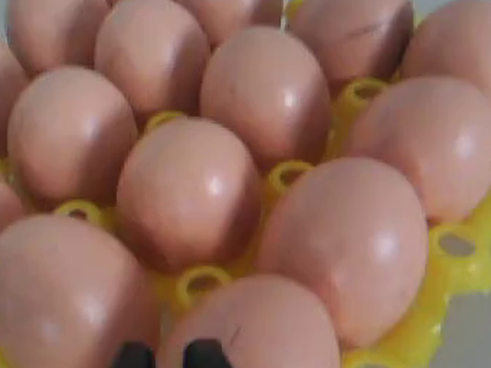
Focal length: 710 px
- Could a parallel gripper set to 2.5 cm close around the brown egg located at (346, 232)? Return JSON.
- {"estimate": false}
- Give me the depth of the brown egg located at (346, 232). [centimeters] Return JSON.
- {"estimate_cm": 16.1}
